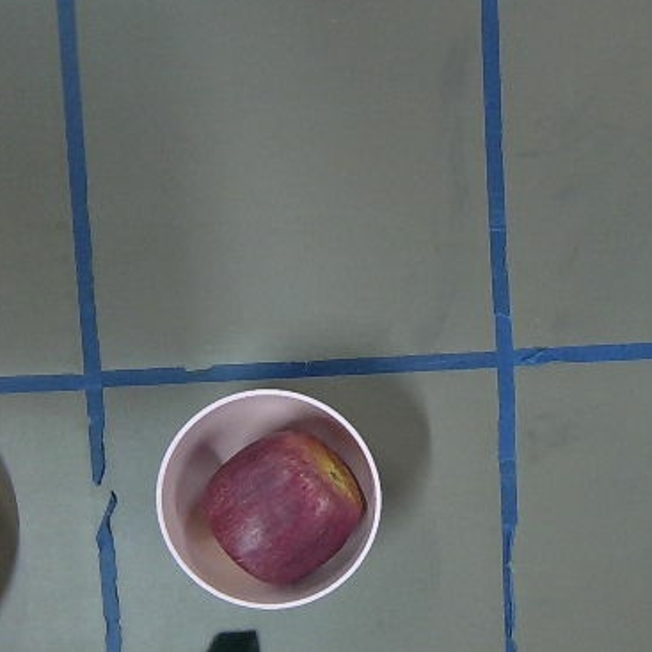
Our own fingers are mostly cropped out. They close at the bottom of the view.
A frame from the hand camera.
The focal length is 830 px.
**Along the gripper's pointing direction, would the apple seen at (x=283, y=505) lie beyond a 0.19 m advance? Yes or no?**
Yes.

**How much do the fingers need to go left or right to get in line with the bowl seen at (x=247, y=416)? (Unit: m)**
left: 0.132

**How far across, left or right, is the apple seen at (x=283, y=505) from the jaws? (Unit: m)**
left: 0.104

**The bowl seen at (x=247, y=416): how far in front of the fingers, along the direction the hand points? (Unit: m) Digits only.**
0.326

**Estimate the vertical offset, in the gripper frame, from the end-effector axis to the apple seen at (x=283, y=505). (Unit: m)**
down: 0.058

